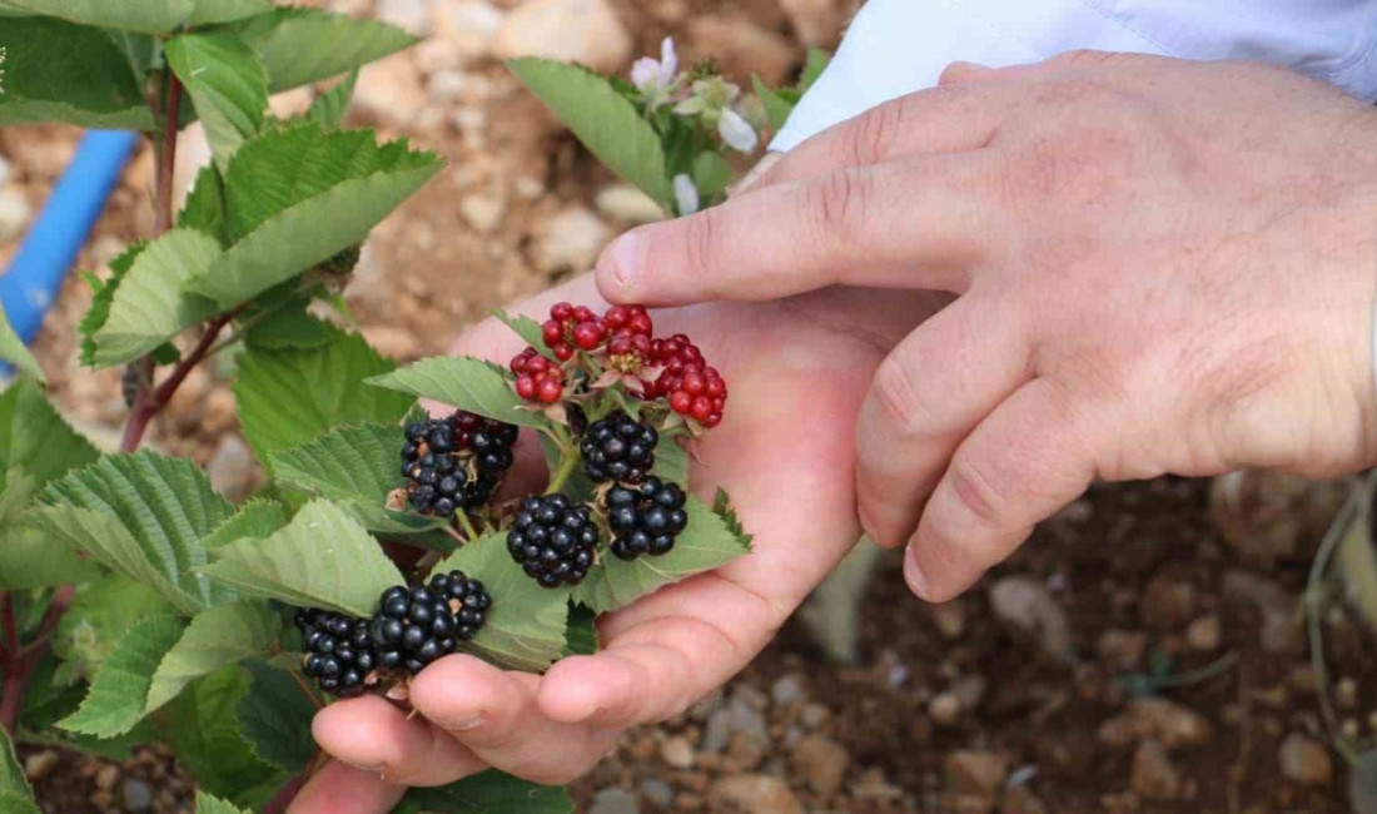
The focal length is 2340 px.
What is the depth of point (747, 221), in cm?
57.3
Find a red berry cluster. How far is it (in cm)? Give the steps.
Pixel: (624, 358)
Edges: (527, 347), (726, 386)
Apparent size = √((726 − 527)² + (386 − 347)²) = 203 px
Real size ≈ 4.6 cm
Distance from the camera = focal length × real size ÷ apparent size = 2340 × 4.6 ÷ 203 = 53.0 cm
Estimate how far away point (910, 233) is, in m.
0.57
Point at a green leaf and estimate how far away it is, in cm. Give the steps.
Pixel: (304, 203)
Edges: (189, 286), (403, 142)
Apparent size = √((403 − 189)² + (286 − 142)²) = 258 px
Real size ≈ 6.1 cm
Distance from the camera = focal length × real size ÷ apparent size = 2340 × 6.1 ÷ 258 = 55.3 cm
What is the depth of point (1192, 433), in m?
0.54
